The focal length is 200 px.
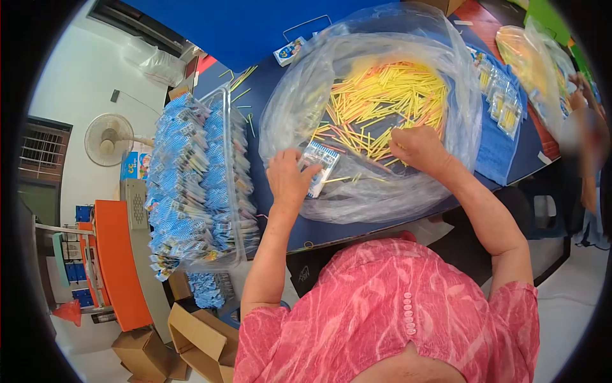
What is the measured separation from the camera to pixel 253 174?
49.7 centimetres

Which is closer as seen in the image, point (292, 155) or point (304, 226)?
point (292, 155)

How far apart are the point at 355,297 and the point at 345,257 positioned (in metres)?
0.141

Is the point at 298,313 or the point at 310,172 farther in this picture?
the point at 310,172

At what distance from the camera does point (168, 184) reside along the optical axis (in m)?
0.378

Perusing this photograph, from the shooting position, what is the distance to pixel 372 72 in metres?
0.397

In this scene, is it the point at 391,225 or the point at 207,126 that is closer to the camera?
the point at 391,225

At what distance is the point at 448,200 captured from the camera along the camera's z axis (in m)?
0.337

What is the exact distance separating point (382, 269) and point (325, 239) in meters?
0.164

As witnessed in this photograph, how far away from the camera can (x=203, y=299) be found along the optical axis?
3.610 ft

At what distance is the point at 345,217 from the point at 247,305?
0.832 ft

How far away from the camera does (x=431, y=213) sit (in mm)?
358

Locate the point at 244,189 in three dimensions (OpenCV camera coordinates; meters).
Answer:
(-0.182, -0.009, 0.460)

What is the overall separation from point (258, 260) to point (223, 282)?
107.8cm

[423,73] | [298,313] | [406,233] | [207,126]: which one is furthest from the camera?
[406,233]

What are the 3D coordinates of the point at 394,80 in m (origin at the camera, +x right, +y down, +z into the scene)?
(0.176, -0.263, 0.375)

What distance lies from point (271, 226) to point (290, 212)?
44 mm

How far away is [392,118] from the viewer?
15.69 inches

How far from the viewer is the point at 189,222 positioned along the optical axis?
1.135ft

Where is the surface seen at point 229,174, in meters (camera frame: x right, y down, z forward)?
(-0.180, -0.039, 0.366)

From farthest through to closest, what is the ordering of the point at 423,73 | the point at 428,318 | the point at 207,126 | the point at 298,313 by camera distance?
the point at 207,126, the point at 423,73, the point at 298,313, the point at 428,318

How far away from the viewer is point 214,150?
1.413ft

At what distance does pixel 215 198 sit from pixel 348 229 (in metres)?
0.314
